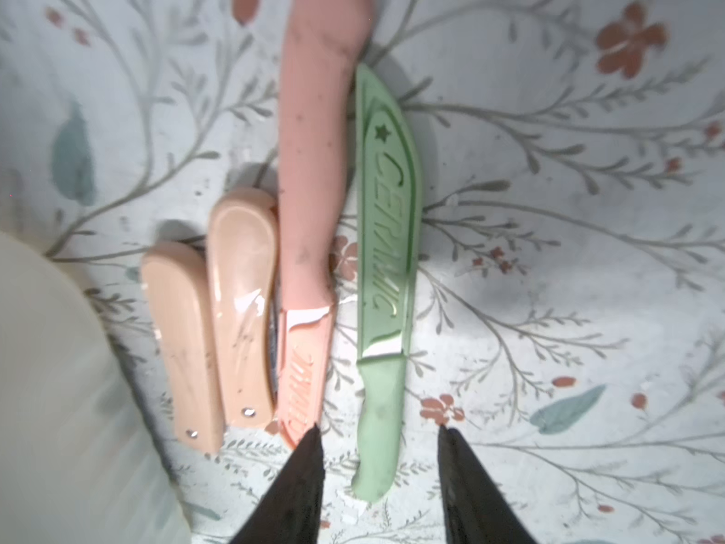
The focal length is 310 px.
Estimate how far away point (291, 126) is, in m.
0.08
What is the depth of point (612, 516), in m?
0.16
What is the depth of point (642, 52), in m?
0.07
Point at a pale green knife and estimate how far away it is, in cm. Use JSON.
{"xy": [387, 163], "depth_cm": 8.6}
